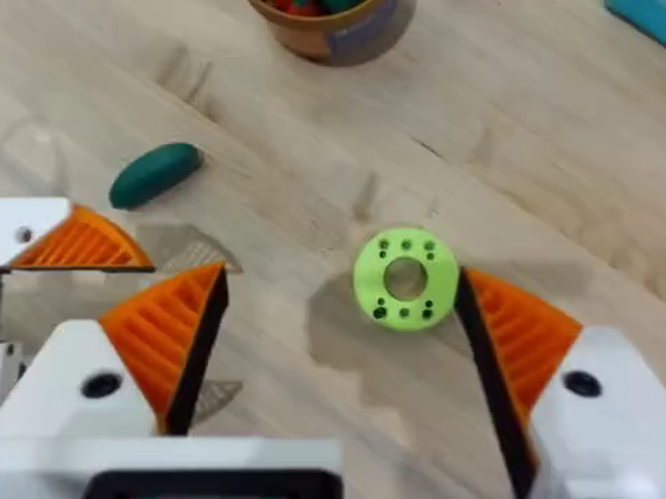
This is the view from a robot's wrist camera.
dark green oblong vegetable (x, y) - <157, 172>
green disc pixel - <403, 282>
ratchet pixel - not in the image
